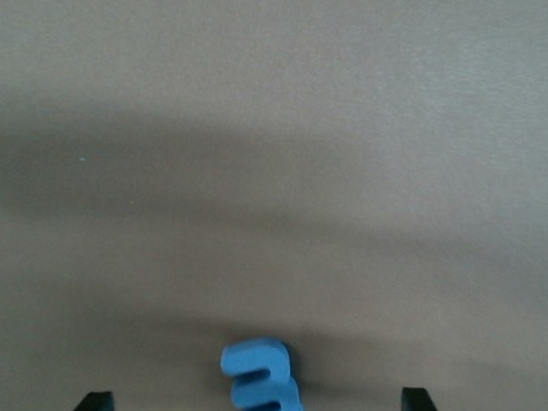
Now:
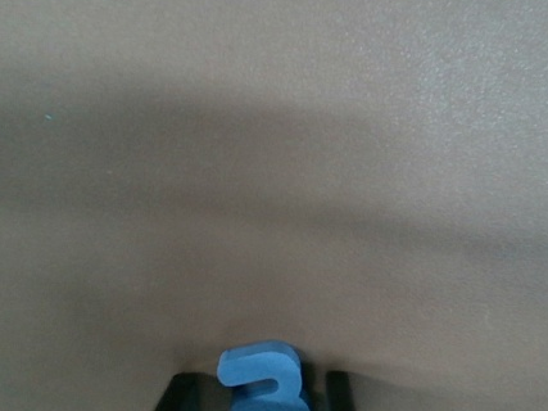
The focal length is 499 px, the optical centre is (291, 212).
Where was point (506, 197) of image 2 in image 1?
[450, 216]
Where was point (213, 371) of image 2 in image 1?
[216, 361]
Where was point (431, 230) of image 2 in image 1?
[392, 244]
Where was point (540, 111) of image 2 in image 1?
[474, 148]
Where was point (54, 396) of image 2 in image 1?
[84, 387]
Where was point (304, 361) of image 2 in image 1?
[291, 353]
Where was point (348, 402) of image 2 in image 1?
on the gripper
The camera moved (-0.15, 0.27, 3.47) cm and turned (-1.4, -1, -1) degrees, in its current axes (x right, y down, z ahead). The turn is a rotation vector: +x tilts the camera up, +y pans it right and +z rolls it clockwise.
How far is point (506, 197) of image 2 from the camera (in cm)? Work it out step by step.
Match in image 1: (450, 216)
Lens distortion: small
With the camera's turn undone = (450, 216) rotated by (1.4, 1, 1) degrees = (460, 207)
Disparity in x = 460 − 506 = -46 px
Pixels from centre = 460 − 291 = 169 px
Depth = (focal length × move right − pixels from centre × move ahead) / disparity = (499 × (-0.15) − 169 × 3.47) / (-46) = (-74.85 − 586.43) / (-46) = -661.28 / (-46) = 14.4 cm
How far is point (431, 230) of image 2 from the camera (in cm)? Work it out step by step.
Match in image 1: (392, 244)
Lens distortion: small
With the camera's turn undone = (392, 244) rotated by (1.4, 1, 1) degrees = (400, 234)
Disparity in x = 400 − 431 = -31 px
Pixels from centre = 400 − 291 = 109 px
Depth = (focal length × move right − pixels from centre × move ahead) / disparity = (499 × (-0.15) − 109 × 3.47) / (-31) = (-74.85 − 378.23) / (-31) = -453.08 / (-31) = 14.6 cm
